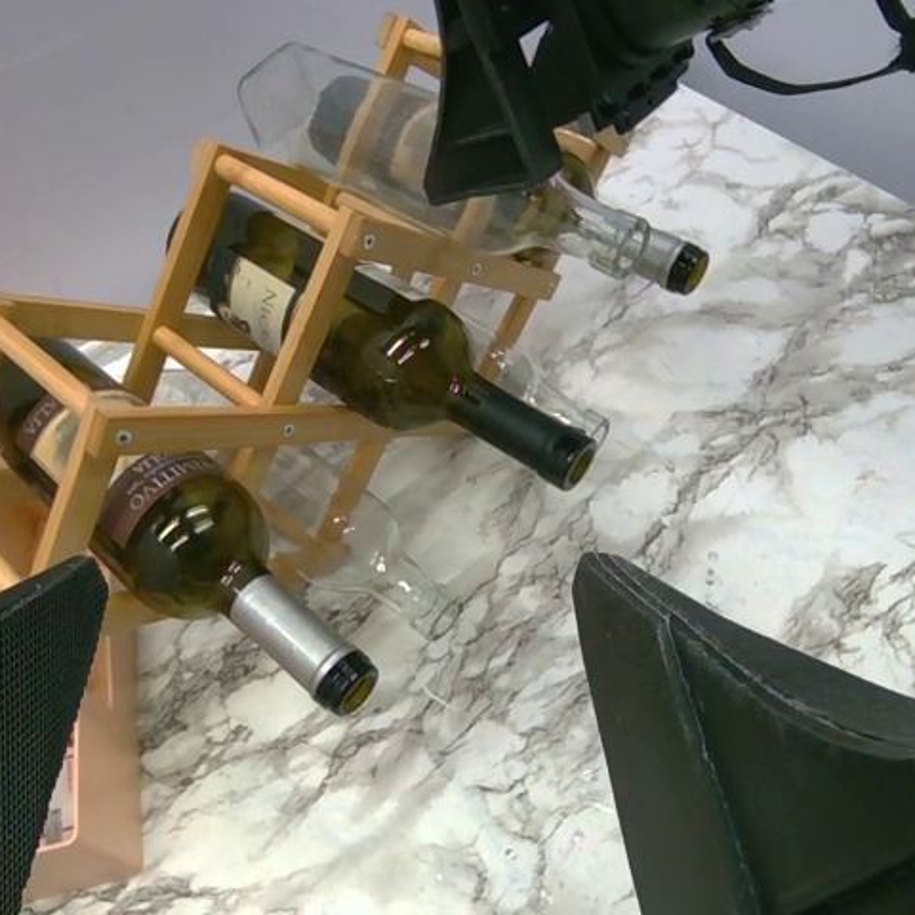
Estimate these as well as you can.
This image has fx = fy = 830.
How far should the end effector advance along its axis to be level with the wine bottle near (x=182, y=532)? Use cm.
14.0

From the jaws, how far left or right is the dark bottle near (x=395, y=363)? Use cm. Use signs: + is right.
+1.8

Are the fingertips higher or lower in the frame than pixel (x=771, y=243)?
lower

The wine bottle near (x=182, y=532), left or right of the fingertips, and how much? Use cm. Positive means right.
-8.1

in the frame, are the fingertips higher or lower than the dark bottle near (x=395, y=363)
lower

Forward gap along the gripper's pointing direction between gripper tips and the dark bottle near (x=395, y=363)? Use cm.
23.6

